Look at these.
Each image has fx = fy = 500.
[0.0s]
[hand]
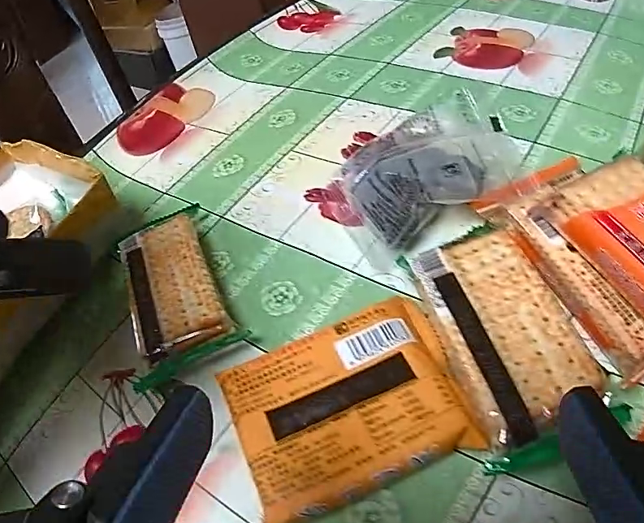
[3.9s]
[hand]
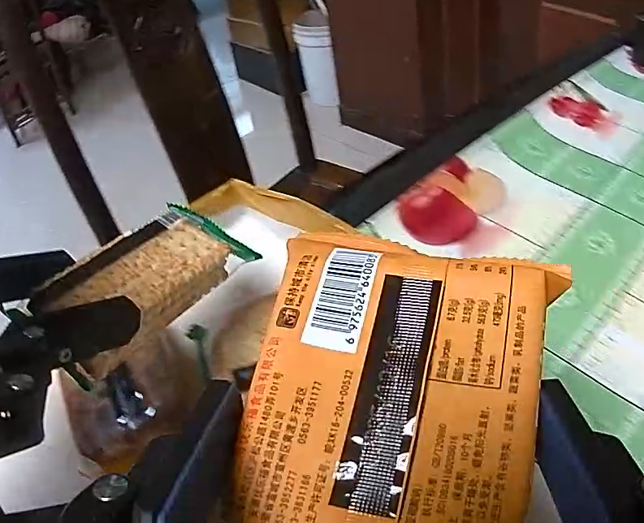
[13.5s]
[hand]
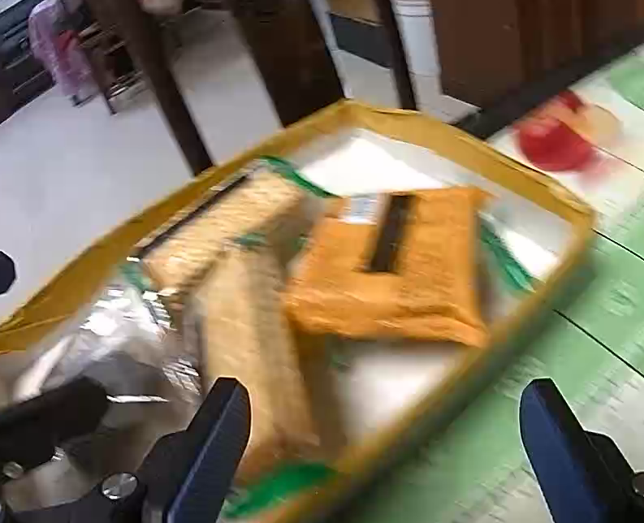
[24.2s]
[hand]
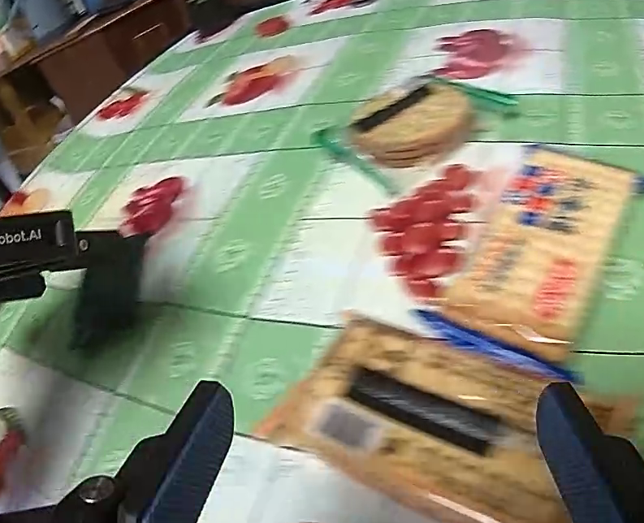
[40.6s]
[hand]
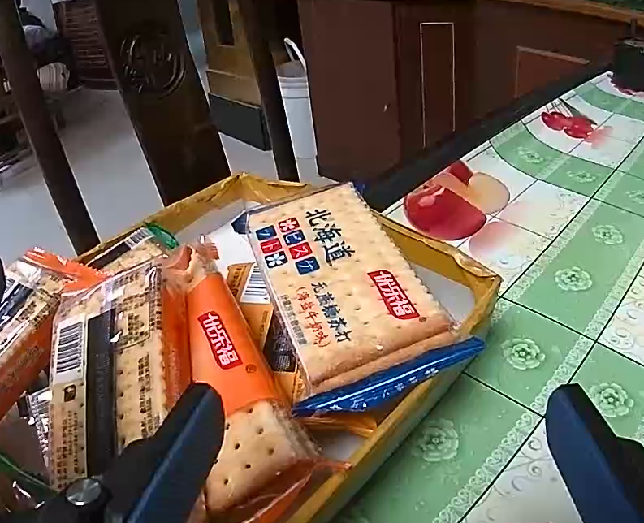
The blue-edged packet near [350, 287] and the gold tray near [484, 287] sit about 0.067 meters from each other.
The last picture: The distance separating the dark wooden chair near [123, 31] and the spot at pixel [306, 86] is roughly 1.326 meters.
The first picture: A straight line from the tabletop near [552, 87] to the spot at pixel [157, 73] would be 1.997 meters long.
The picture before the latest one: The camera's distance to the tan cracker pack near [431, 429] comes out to 0.153 meters.
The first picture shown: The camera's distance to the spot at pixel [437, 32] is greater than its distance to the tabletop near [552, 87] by 0.085 meters.
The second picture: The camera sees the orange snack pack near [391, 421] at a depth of 0.105 meters.
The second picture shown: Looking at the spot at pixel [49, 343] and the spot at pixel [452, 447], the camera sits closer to the spot at pixel [452, 447].
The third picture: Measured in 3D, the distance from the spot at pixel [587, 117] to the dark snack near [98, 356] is 0.329 meters.
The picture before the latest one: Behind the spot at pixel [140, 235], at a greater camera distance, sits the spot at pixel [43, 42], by 1.142 meters.
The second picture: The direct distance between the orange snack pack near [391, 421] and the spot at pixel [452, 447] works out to 0.015 meters.
